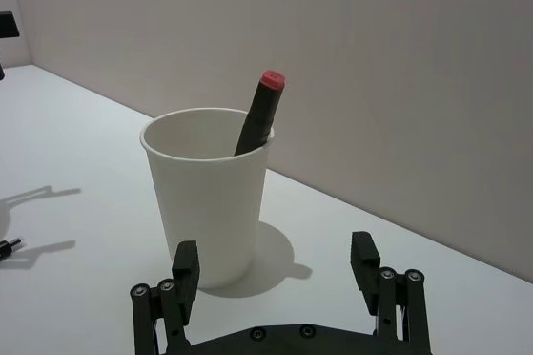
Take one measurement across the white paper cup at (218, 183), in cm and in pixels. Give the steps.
Physical size ≈ 12.8 cm
Endpoints: (199, 108), (242, 276)
Apparent size = √((242 - 199)² + (276 - 108)²) = 173 px
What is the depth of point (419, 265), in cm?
28.8
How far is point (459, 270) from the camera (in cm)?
28.3
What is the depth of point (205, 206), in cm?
23.1
